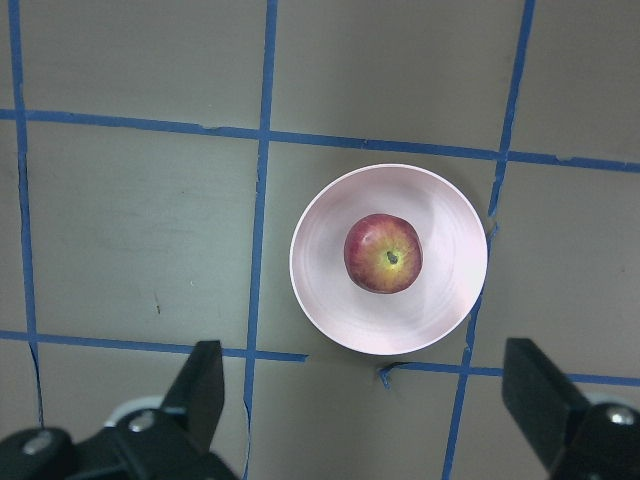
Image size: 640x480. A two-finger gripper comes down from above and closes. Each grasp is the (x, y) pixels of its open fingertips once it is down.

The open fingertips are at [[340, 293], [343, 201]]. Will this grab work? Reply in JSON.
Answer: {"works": false, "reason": "slips"}

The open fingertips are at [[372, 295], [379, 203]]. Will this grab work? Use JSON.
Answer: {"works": true}

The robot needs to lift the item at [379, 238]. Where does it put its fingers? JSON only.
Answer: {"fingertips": [[337, 271], [424, 230]]}

